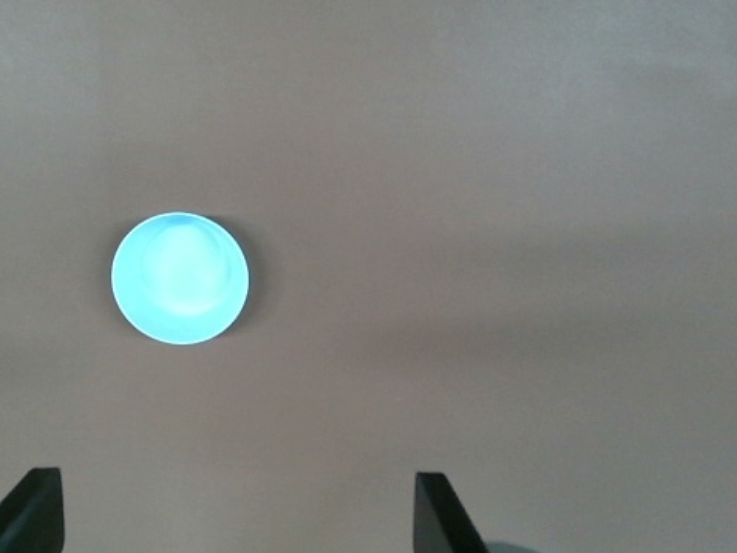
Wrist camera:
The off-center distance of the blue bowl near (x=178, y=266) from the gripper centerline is 8.4 centimeters to the left.
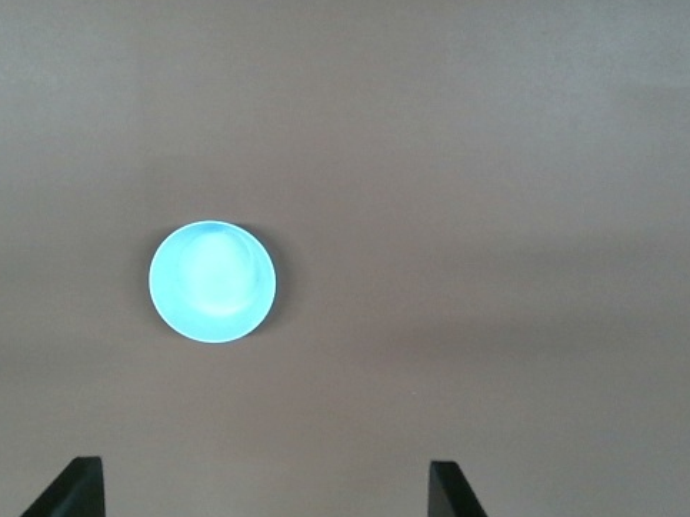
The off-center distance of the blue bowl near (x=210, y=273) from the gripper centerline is 8.4 centimeters to the left.
